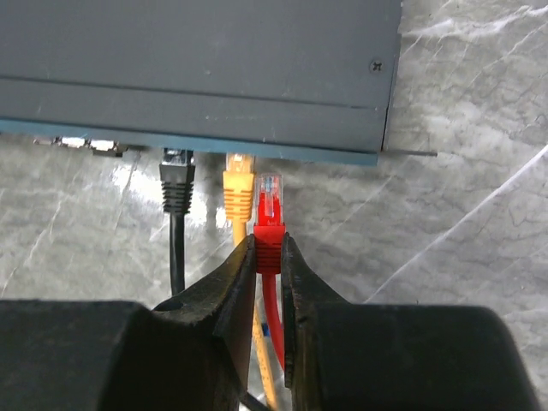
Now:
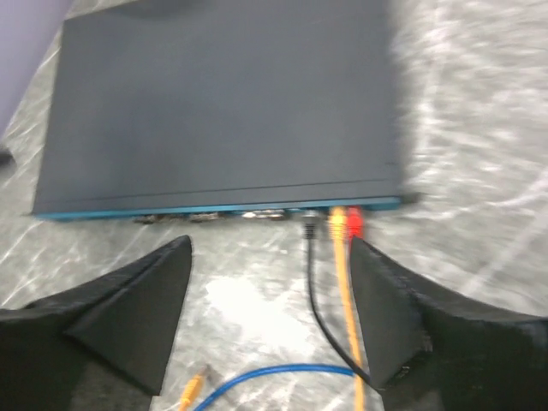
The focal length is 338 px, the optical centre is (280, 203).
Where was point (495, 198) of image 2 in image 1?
out of view
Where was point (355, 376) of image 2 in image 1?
hidden
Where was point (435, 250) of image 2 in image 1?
[464, 104]
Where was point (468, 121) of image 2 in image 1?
out of view
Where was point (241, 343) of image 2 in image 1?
hidden
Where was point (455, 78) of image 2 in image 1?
out of view
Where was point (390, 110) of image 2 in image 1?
out of view
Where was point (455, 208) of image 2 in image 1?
[512, 10]
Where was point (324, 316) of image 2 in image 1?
hidden
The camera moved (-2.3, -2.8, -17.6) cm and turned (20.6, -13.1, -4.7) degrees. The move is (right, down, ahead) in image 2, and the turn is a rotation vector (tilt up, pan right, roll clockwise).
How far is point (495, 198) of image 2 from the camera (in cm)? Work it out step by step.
Same point in image 1: out of view, so can't triangulate
Estimated depth ≈ 30.9 cm
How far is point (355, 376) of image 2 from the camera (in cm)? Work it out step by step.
Same point in image 1: hidden, so can't triangulate
Estimated depth ≈ 31.4 cm
